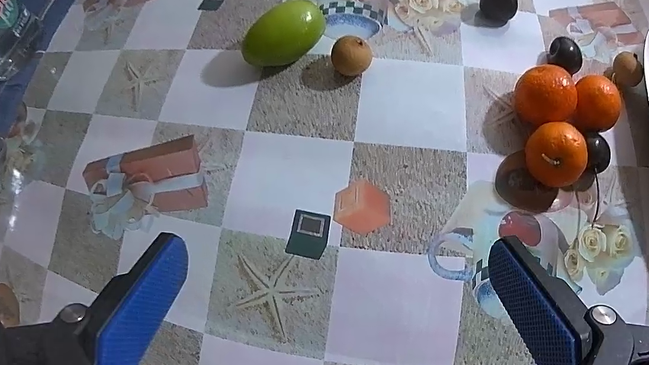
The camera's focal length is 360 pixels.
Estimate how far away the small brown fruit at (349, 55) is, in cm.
22.0
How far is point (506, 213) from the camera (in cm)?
18.5
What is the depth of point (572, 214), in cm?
17.9
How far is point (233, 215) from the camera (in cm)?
19.7
